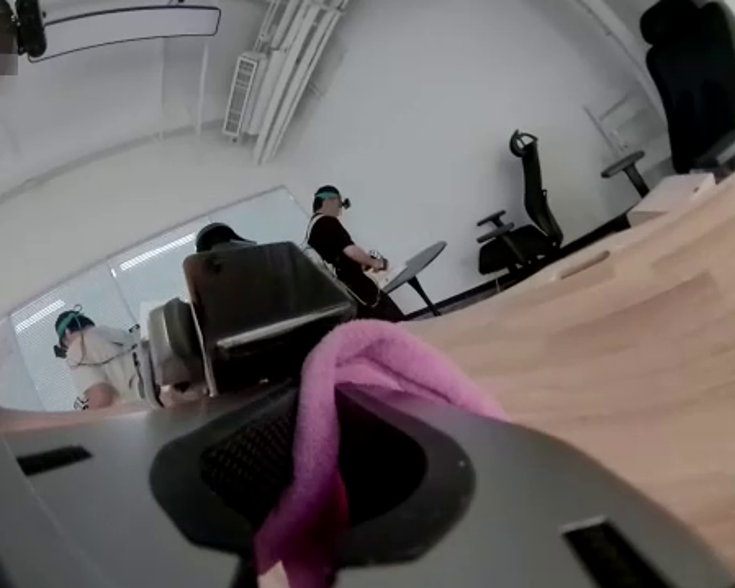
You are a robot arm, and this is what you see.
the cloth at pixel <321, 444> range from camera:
0.09m.
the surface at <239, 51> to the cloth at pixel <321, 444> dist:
3.05m.
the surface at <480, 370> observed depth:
0.40m.
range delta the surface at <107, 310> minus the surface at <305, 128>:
-1.05m.
